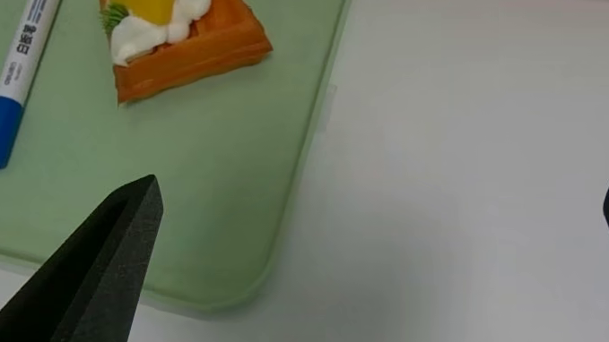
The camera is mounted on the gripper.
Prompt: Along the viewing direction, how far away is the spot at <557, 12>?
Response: ~33.2 cm

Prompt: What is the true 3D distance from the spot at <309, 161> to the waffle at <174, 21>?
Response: ~9.9 cm

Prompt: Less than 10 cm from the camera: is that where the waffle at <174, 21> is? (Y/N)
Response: N

